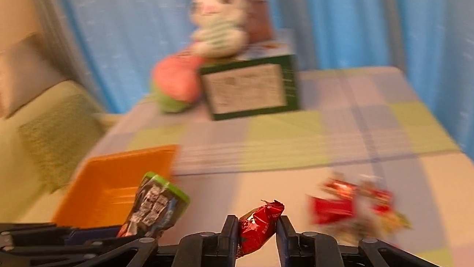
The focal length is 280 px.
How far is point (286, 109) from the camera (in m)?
0.57
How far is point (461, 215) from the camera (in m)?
0.29
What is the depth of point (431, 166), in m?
0.37
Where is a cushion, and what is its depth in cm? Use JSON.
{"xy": [57, 138], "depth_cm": 104.7}
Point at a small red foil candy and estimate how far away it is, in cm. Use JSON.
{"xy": [258, 224], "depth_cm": 13.1}
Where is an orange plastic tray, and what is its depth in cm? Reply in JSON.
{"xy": [100, 198], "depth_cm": 46.5}
